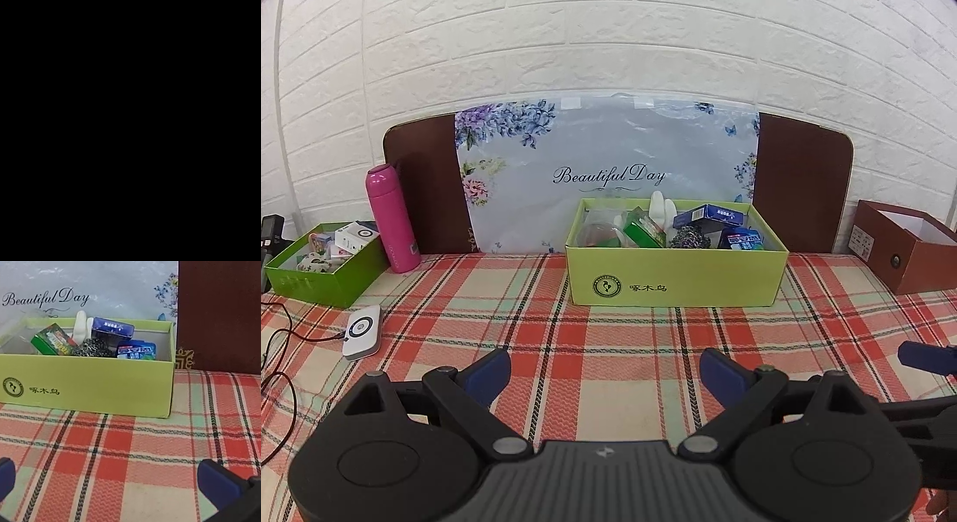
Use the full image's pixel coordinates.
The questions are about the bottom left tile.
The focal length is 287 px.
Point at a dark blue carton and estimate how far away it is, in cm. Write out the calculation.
Location: (112, 326)
Opposite edges: (91, 329), (130, 338)
Apparent size = sqrt((130 - 91)^2 + (338 - 329)^2) = 40 px
Real size ≈ 5.4 cm
Depth = focal length * real size / apparent size = 287 * 5.4 / 40 = 38.7 cm
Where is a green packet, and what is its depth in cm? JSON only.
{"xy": [52, 340], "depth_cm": 42.3}
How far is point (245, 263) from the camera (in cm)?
41.0
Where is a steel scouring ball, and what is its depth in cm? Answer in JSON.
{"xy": [94, 345], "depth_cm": 40.6}
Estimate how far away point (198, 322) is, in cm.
47.6
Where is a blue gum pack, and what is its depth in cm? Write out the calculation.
Location: (137, 351)
Opposite edges: (117, 348), (156, 350)
Apparent size = sqrt((156 - 117)^2 + (350 - 348)^2) = 39 px
Real size ≈ 5.4 cm
Depth = focal length * real size / apparent size = 287 * 5.4 / 39 = 39.7 cm
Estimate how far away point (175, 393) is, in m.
0.442
